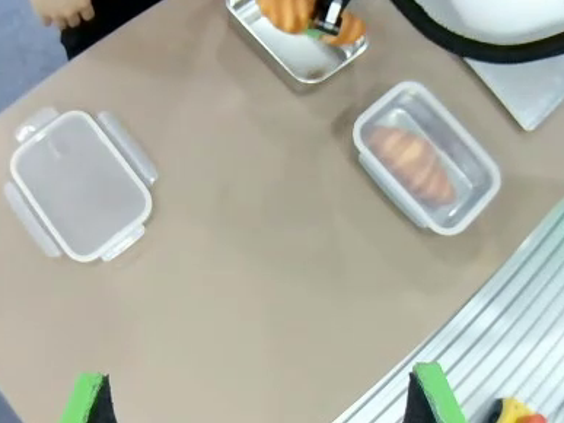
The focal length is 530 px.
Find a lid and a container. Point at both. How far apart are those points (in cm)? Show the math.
Lid: at (72, 172), depth ~ 65.0 cm
Container: at (408, 110), depth ~ 69.5 cm
Offset in the image plane ~ 45.6 cm
Depth offset = 69.5 - 65.0 = 4.5 cm
Distance = sqrt(offset in the image plane**2 + depth offset**2) = sqrt(45.6**2 + 4.5**2) = 45.8 cm
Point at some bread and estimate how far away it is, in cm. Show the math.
Pixel: (414, 162)
Edges: (382, 127), (449, 201)
Apparent size = sqrt((449 - 382)**2 + (201 - 127)**2) = 100 px
Actual size ~ 13.5 cm
Distance = focal length * actual size / apparent size = 530 * 13.5 / 100 = 71.5 cm
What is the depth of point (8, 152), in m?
0.651
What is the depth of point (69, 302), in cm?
62.6
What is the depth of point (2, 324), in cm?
61.3
